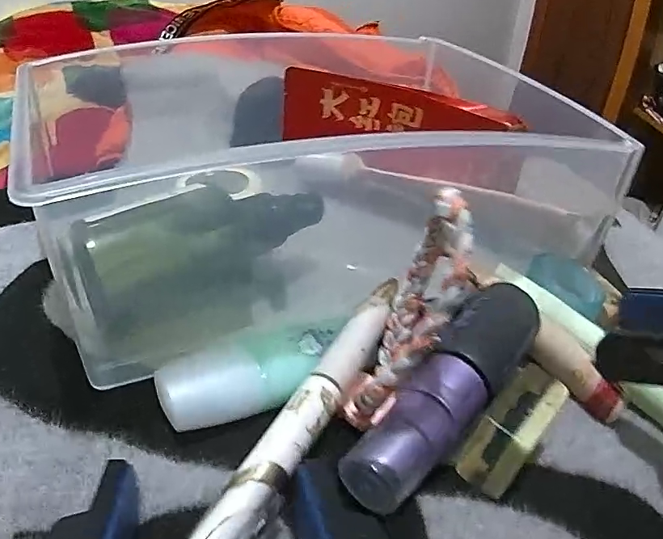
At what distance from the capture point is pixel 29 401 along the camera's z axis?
12.8 centimetres

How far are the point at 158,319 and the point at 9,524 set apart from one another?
0.236 feet

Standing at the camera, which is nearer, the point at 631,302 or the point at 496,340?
the point at 496,340

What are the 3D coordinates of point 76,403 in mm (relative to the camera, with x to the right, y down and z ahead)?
(-77, 40, 132)

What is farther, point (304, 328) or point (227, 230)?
point (304, 328)

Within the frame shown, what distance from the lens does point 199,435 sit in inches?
5.16

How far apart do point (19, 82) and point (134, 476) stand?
170mm

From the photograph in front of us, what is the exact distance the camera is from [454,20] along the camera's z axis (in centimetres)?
206.1

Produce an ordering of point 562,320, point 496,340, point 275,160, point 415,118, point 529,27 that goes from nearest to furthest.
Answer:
point 275,160 → point 496,340 → point 562,320 → point 415,118 → point 529,27

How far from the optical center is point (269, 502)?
0.347 ft

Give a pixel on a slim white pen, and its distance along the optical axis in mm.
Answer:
(275,450), 114 mm

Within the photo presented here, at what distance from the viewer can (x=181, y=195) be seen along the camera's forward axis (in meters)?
0.114

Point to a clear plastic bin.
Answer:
(323, 183)

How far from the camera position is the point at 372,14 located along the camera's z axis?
188.3 cm

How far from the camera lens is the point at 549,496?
132mm

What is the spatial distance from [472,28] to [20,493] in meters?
2.500

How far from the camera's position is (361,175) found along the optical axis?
140 mm

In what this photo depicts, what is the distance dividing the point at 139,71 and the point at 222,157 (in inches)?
6.10

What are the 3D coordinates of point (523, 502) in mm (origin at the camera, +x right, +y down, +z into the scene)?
(61, 65, 129)
